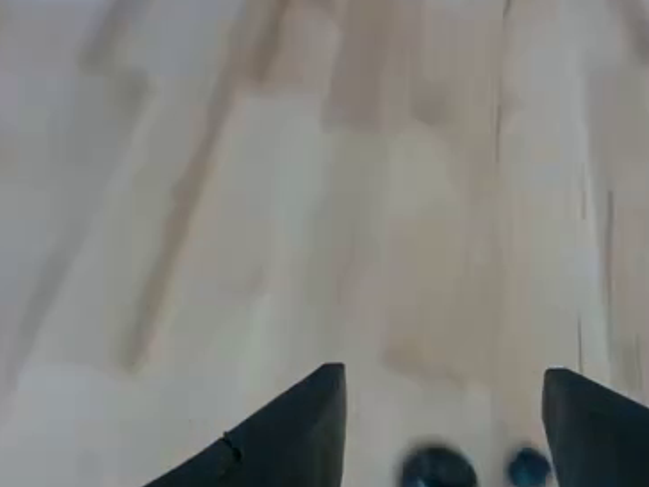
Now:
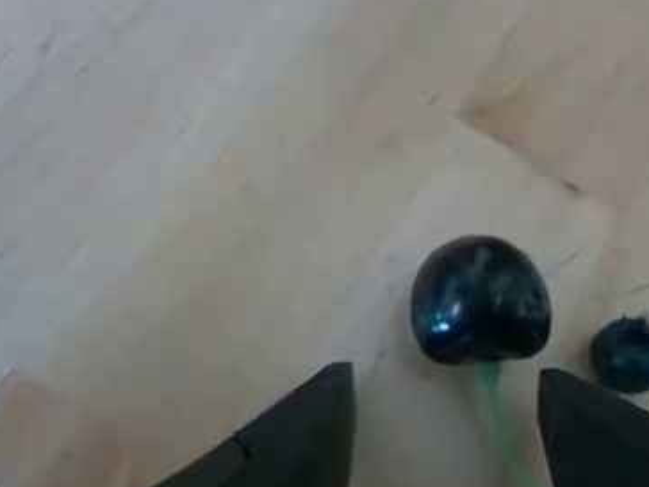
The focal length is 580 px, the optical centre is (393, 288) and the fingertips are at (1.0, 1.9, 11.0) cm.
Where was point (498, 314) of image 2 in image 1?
[447, 485]
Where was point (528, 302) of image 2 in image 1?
[460, 472]
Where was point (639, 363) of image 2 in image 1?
[531, 471]
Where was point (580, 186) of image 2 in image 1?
[461, 377]
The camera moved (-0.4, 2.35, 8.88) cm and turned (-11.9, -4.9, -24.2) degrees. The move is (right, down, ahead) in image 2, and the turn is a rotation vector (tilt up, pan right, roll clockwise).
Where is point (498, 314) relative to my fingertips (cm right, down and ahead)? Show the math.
Same point in image 1: (447, 485)
Lens distortion: small
Corrected for the turn = (447, 485) rotated by (11.9, 4.9, 24.2) degrees = (435, 376)
Shift in x = 435 - 498 = -63 px
Pixels from centre = 435 - 393 = 42 px
Depth = (focal length · move right - pixels from centre · move ahead) / shift = (580 · (-0.4) - 42 · 8.88) / (-63) = (-232 - 372.96) / (-63) = -604.96 / (-63) = 9.6 cm
Right of the camera = (x - centre x) · depth / focal length = (498 - 393) · 9.6 / 580 = 1.7 cm
Down from the camera = (y - centre y) · depth / focal length = (314 - 288) · 9.6 / 580 = 0.4 cm
Offset = (right, down, depth) - fingertips = (1.7, 0.4, 9.6) - (1.0, 1.9, 11.0) = (0.7, -1.5, -1.4) cm
Between the fingers? no
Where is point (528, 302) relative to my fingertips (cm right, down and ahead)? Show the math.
Same point in image 1: (460, 472)
Lens distortion: small
Corrected for the turn = (460, 472) rotated by (11.9, 4.9, 24.2) degrees = (451, 371)
Shift in x = 451 - 528 = -77 px
Pixels from centre = 451 - 393 = 58 px
Depth = (focal length · move right - pixels from centre · move ahead) / shift = (580 · (-0.4) - 58 · 8.88) / (-77) = (-232 - 515.04) / (-77) = -747.04 / (-77) = 9.7 cm
Right of the camera = (x - centre x) · depth / focal length = (528 - 393) · 9.7 / 580 = 2.3 cm
Down from the camera = (y - centre y) · depth / focal length = (302 - 288) · 9.7 / 580 = 0.2 cm
Offset = (right, down, depth) - fingertips = (2.3, 0.2, 9.7) - (1.0, 1.9, 11.0) = (1.3, -1.7, -1.3) cm
Between the fingers? no
